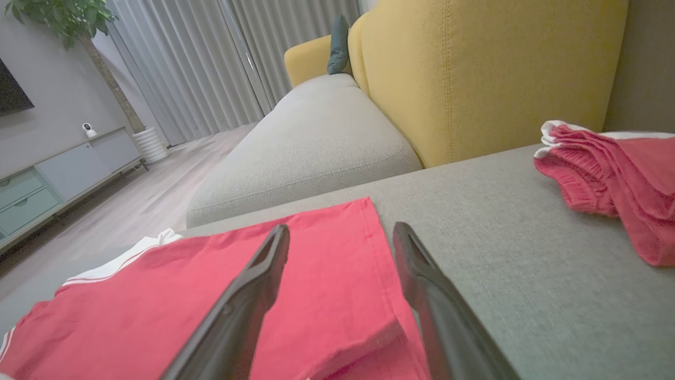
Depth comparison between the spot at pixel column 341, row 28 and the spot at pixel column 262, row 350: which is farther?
The spot at pixel column 341, row 28

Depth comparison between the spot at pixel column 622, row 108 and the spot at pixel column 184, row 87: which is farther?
The spot at pixel column 184, row 87

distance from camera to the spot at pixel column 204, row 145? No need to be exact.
3.2 metres

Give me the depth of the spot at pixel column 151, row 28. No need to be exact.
3.0 metres

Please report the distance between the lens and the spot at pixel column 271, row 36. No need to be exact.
3.2 metres

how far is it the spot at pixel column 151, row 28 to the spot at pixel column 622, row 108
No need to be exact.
4.3 metres

